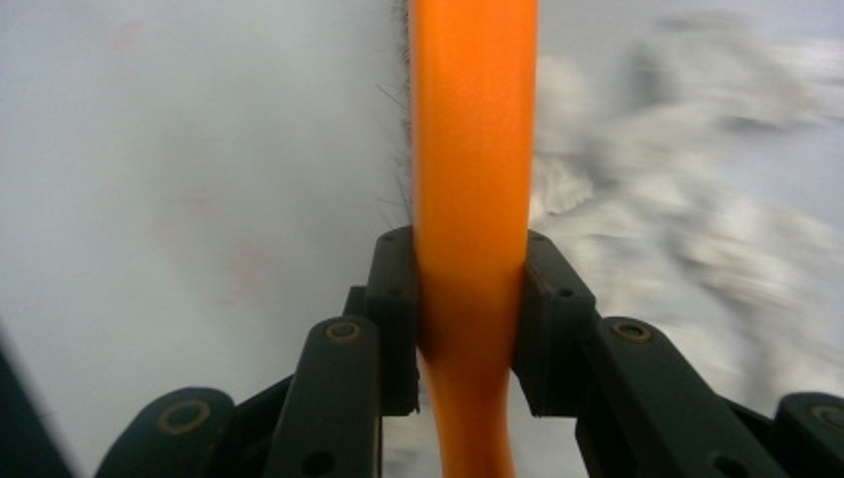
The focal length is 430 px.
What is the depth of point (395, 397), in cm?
7.9
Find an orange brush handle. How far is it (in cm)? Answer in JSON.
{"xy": [472, 34], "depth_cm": 7.4}
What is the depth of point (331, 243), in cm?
16.3
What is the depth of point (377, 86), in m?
0.16
